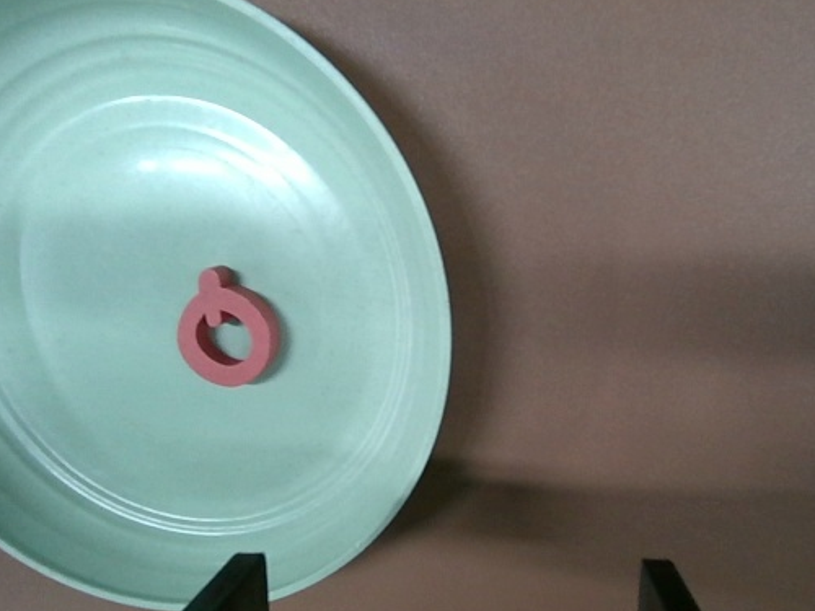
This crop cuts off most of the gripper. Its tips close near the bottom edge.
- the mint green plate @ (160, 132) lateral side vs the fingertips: Left
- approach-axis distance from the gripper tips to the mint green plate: 45 mm
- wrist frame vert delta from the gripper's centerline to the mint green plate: Up: 128 mm
